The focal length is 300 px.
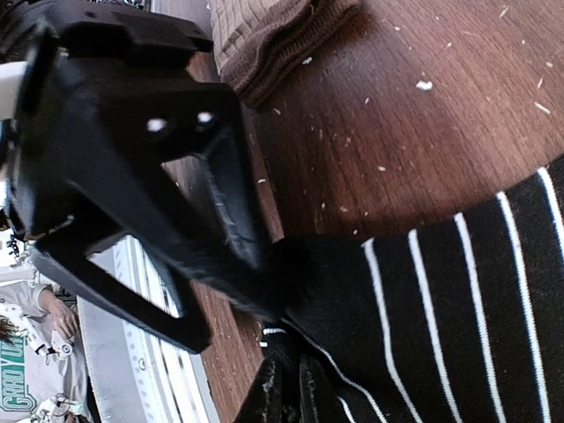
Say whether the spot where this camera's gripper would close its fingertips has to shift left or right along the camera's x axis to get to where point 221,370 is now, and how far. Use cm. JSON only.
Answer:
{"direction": "left", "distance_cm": 3.4}

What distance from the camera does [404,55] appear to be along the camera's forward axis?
0.079 meters

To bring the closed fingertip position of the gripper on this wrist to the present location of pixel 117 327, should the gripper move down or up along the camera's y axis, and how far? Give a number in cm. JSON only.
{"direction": "down", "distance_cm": 7.0}

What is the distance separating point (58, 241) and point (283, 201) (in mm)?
88

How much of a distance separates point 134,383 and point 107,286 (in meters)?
0.209

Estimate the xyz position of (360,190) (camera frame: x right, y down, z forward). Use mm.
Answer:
(23, -6, 88)

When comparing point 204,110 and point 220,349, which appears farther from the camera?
point 220,349

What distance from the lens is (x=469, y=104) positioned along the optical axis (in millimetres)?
65

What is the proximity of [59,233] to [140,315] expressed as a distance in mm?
44

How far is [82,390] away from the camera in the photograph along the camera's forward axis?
70.6 cm

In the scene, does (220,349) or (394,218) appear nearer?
(394,218)

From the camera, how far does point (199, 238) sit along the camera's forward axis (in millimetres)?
70

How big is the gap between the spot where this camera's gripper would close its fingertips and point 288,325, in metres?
0.016

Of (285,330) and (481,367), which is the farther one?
(285,330)

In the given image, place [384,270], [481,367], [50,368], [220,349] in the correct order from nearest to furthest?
[481,367] → [384,270] → [220,349] → [50,368]

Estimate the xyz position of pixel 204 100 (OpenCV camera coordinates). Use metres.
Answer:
(-0.025, -0.033, 0.085)

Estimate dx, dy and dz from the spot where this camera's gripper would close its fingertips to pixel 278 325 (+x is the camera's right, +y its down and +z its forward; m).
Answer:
(-0.004, -0.016, 0.002)

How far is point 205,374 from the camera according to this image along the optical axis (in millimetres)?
145

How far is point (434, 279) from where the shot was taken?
66 millimetres

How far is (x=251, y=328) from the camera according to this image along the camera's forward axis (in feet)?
0.388

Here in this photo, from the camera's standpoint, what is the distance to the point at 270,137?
0.118 metres

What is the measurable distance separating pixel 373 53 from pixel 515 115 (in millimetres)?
50

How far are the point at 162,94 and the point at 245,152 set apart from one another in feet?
0.121

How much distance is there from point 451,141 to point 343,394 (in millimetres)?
82

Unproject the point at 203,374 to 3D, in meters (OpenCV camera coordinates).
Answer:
(-0.047, 0.094, 0.148)

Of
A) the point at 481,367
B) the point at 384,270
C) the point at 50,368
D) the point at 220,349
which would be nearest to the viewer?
the point at 481,367

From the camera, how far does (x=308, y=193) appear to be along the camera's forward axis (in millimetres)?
102
